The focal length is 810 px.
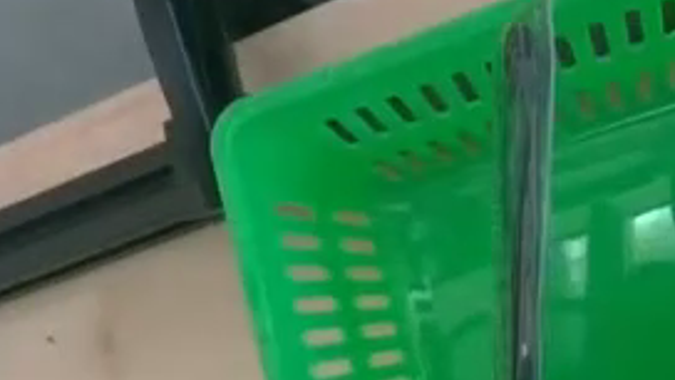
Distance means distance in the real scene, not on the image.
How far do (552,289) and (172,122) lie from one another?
0.314ft

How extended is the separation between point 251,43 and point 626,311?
0.12m

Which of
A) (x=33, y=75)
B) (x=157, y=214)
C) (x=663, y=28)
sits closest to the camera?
(x=663, y=28)

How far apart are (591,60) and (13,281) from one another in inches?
6.66

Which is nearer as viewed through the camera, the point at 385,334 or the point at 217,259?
the point at 385,334

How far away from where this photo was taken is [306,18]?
228 mm

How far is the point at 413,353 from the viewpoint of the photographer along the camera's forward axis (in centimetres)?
19.5

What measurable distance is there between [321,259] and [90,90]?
3.955ft

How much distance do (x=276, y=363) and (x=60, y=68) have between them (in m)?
1.28

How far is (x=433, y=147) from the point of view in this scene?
0.613 feet

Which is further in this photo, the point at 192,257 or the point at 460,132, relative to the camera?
the point at 192,257

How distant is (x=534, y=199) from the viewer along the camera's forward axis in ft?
0.33

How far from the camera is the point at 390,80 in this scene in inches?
6.23

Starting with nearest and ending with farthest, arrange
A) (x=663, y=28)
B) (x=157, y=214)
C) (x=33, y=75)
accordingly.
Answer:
(x=663, y=28) → (x=157, y=214) → (x=33, y=75)

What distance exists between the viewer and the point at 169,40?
19.4 centimetres

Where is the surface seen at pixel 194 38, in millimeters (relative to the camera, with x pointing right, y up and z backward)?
(-32, 34, -198)

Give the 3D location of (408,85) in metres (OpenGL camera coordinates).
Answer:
(0.014, 0.020, -0.160)

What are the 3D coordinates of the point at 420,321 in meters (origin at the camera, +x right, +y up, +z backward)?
(0.021, -0.033, -0.198)

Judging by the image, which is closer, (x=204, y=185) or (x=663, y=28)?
(x=663, y=28)

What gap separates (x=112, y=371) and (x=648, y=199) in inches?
6.13

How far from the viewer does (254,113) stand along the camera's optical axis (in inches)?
6.40

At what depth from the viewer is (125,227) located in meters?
0.22

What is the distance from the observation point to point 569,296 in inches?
7.24
